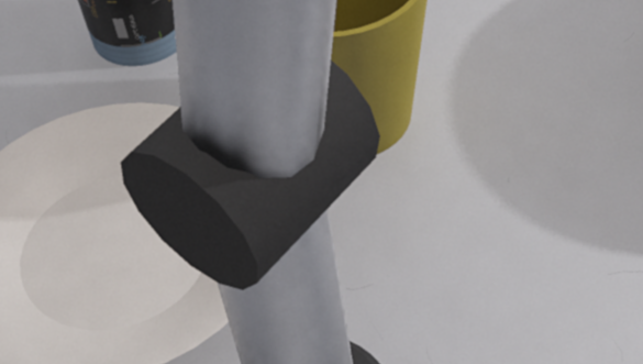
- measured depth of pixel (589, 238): 57.7 cm
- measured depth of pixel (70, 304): 57.8 cm
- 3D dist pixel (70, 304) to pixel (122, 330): 3.2 cm
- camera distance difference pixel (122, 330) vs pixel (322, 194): 19.9 cm
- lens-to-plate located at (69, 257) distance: 59.6 cm
